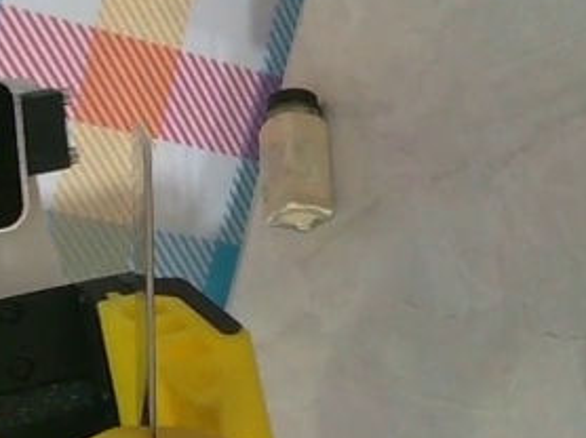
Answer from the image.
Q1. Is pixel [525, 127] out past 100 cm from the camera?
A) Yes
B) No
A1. B

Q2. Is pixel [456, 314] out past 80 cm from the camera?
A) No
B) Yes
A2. A

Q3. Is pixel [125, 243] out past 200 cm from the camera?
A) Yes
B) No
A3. B

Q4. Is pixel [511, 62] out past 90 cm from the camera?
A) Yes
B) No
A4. B

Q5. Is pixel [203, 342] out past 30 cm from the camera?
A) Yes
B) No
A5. B

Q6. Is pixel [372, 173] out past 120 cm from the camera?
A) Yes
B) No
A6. B

